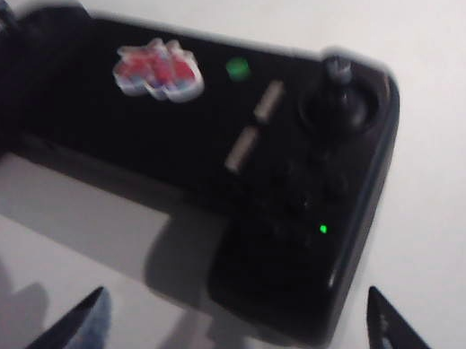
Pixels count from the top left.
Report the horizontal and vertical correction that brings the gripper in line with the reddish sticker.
46 mm to the left, 8 mm up
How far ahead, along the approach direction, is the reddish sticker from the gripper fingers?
roughly 112 mm
